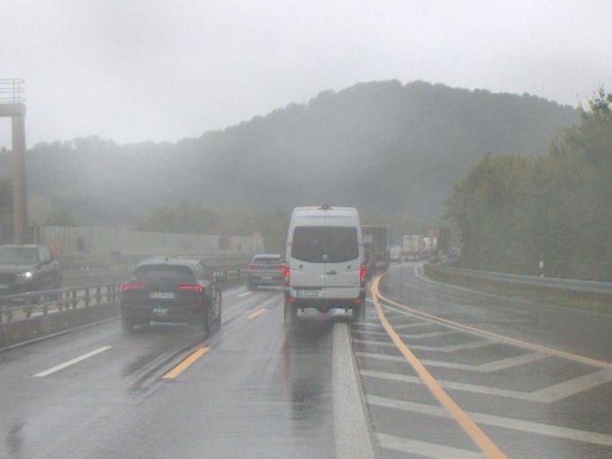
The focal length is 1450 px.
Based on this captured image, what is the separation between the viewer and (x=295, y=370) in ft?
111

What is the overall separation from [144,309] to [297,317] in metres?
6.29

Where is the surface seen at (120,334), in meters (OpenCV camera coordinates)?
(-3.55, 1.90, 27.80)

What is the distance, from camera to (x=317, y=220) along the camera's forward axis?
33.9m

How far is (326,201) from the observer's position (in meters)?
33.8

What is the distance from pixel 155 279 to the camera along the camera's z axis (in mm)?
28119

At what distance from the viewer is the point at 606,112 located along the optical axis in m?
55.1

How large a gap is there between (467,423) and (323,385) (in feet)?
65.9

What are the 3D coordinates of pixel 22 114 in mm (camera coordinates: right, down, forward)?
(-12390, -4769, 63941)

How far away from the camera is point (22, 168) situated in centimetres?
6356

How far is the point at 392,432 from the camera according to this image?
41.6ft

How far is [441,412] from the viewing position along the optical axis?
48.8ft

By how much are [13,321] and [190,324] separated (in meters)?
4.79

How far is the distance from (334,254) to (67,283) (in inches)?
292

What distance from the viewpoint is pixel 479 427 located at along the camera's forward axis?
13.3 meters

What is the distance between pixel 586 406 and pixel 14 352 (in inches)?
853

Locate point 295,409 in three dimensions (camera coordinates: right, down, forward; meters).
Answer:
(-0.24, 3.98, 33.68)
